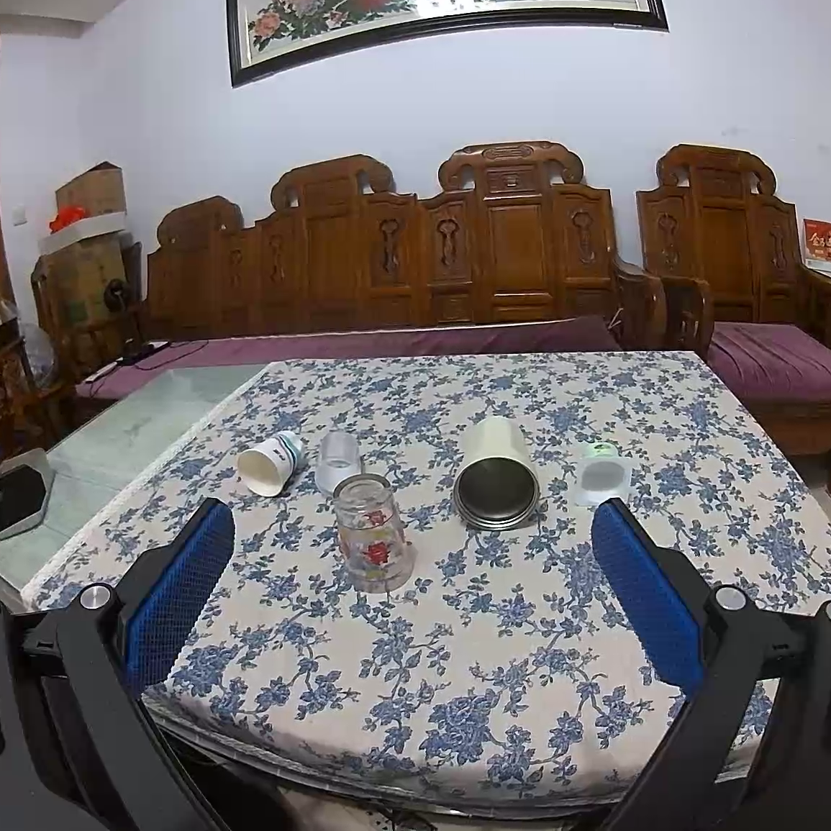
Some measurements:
To tow the cream steel tumbler over to the white paper cup located at 270,462, which way should the robot drag it, right or left?
Left.
For someone facing the camera, would it be right to tell them the white paper cup located at 270,462 is on their left compared to the cream steel tumbler?
No.
